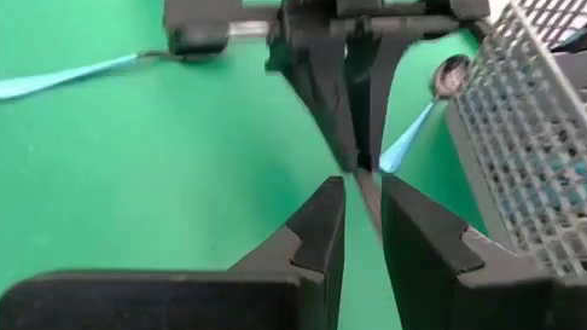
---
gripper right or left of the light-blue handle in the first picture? right
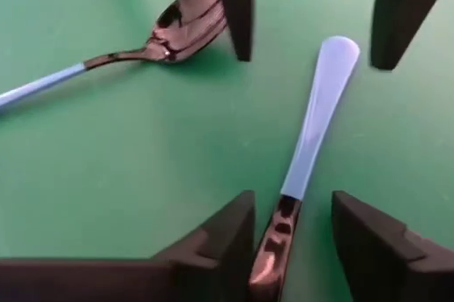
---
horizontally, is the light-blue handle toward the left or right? right
